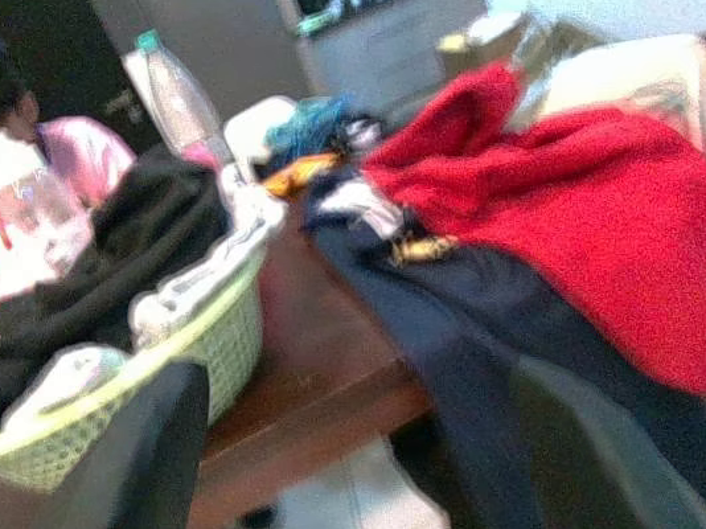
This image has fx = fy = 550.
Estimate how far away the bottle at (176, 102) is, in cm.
78.0
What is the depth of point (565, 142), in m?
0.399
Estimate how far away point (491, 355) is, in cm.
36.3
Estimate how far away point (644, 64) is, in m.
0.626
